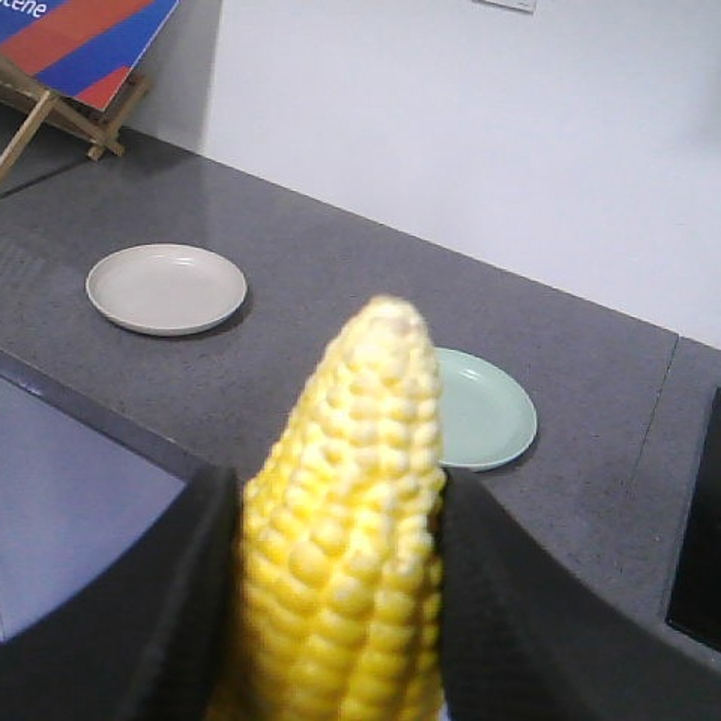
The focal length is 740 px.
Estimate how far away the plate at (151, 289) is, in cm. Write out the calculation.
Physical size ~ 19.7 cm
Edge pixels: (86, 289), (245, 289)
Size in the image = 245 - 86 = 159 px
Distance from the camera = focal length * physical size / size in the image = 740 * 19.7 / 159 = 91.7 cm
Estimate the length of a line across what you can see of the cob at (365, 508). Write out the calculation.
Physical size ~ 2.9 cm
Edge pixels: (243, 508), (437, 509)
Size in the image = sqrt((437 - 243)**2 + (509 - 508)**2) = 194 px
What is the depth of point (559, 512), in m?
0.73
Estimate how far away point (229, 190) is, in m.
1.26
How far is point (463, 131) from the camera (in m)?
1.08
